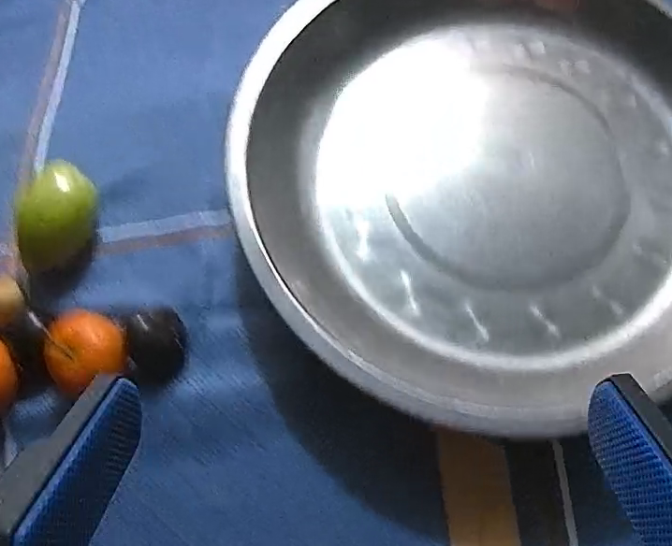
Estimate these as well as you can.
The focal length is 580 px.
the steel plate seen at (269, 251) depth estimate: 215 mm
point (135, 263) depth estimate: 264 mm
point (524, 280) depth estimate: 226 mm
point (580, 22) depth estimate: 248 mm
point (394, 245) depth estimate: 243 mm
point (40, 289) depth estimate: 264 mm
